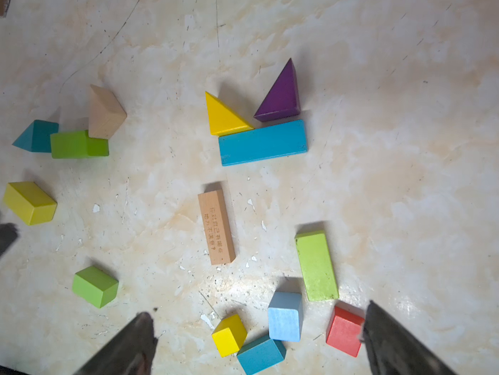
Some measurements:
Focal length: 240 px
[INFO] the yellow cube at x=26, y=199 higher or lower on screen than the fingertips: Higher
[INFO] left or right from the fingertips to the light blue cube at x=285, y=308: Right
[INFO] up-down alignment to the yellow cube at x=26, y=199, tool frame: 7 cm down
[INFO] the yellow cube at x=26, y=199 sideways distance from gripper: 32 cm left
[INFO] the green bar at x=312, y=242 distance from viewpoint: 23 cm
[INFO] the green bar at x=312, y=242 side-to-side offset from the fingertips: 5 cm right
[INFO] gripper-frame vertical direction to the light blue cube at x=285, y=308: Down
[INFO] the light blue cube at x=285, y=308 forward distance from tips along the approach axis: 10 cm
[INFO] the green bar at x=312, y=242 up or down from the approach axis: Down
